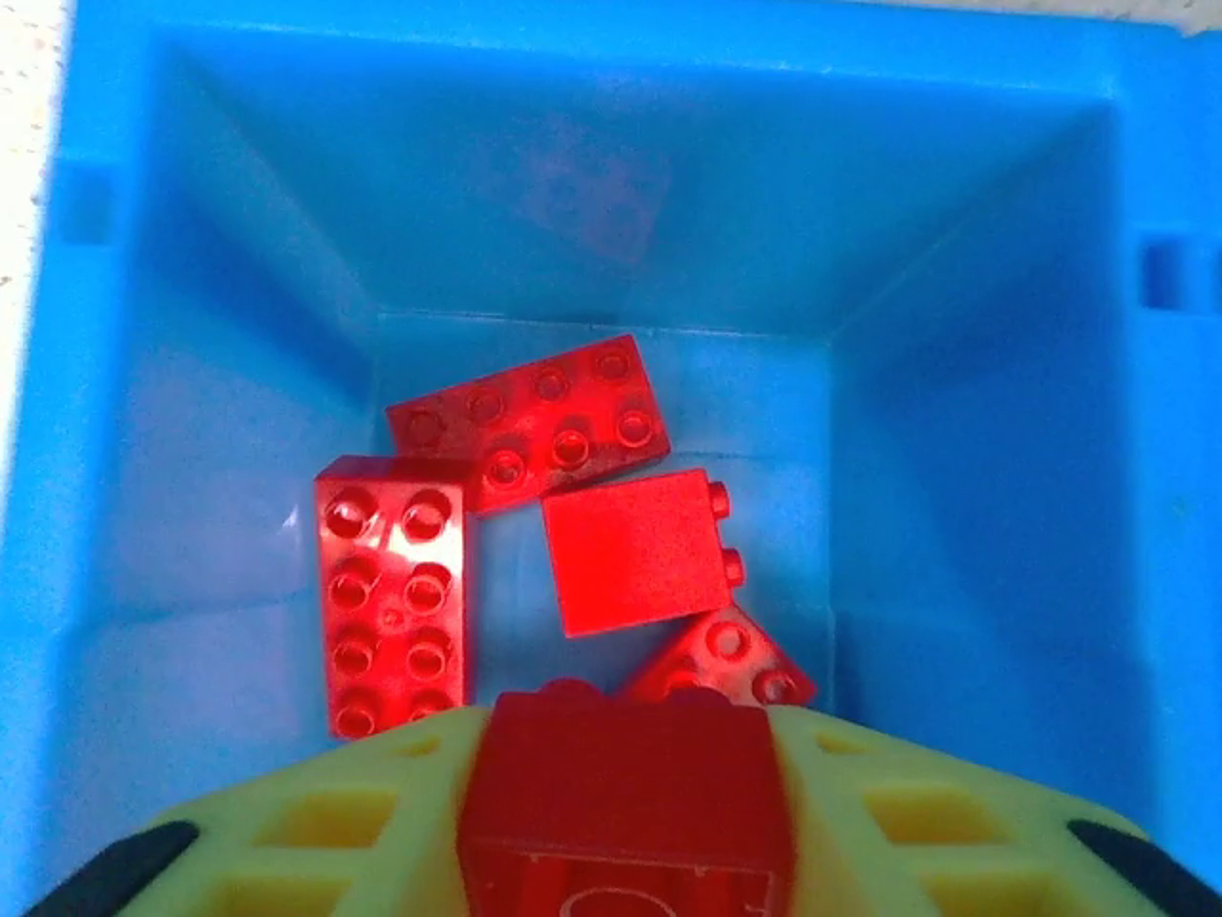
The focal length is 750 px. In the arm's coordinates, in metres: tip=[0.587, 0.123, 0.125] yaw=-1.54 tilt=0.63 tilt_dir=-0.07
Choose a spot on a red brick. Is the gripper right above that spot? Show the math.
Red brick: at (623, 784)
Where the gripper would land: (624, 743)
Error right in the image: about -0.001 m
Error up in the image: about 0.000 m
Image right, in the arm's axes = (cos(yaw), sin(yaw)) = (cos(-1.54), sin(-1.54)) = (0.031, -1.000)
Image up, in the arm's axes = (-sin(yaw), cos(yaw)) = (1.000, 0.031)
Move = error right * image right + error up * image up = -0.001 * (0.031, -1.000) + 0.000 * (1.000, 0.031) = (0.000, 0.001) m
Target = tip + move = (0.587, 0.123) + (0.000, 0.001) = (0.587, 0.124) m
Distance to move = sqrt(0.000^2 + 0.001^2) = 0.001 m
Lined up (within 0.02 m)? 0.001 < 0.02, so yes
